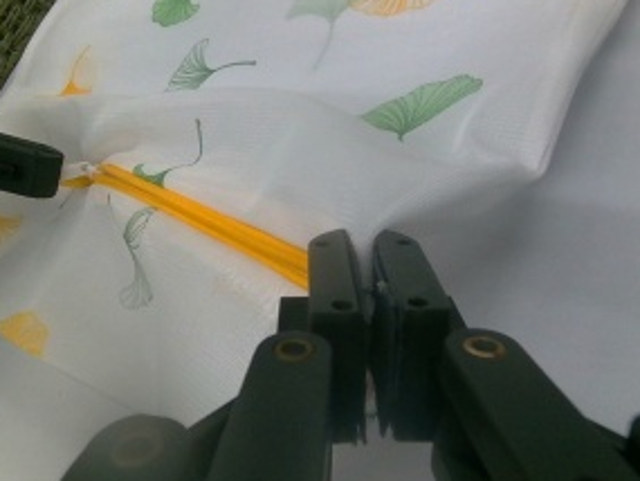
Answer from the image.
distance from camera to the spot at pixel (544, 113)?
160 millimeters.
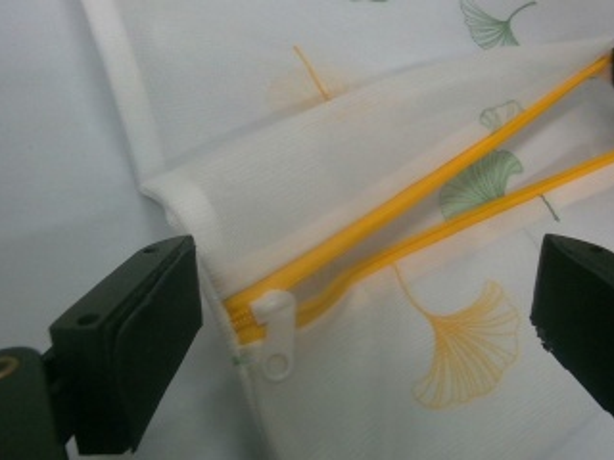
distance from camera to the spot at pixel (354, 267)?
155 millimeters.
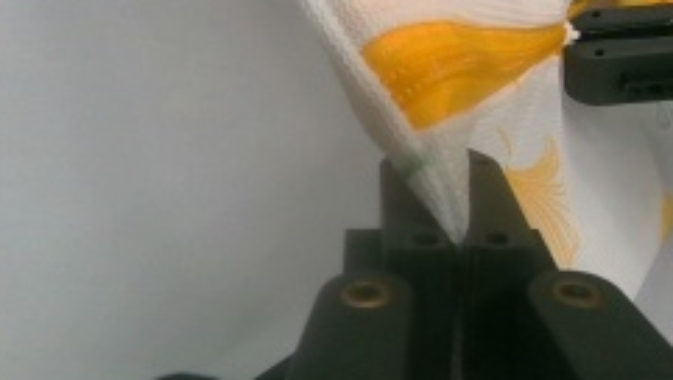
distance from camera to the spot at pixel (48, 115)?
147 millimeters.
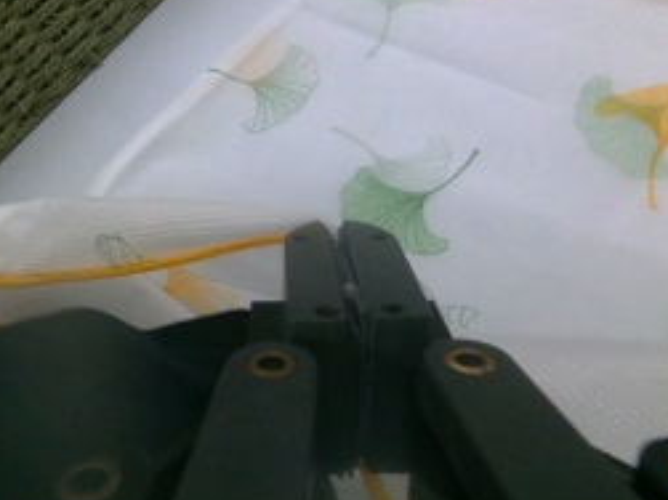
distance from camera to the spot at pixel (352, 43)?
294 millimeters.
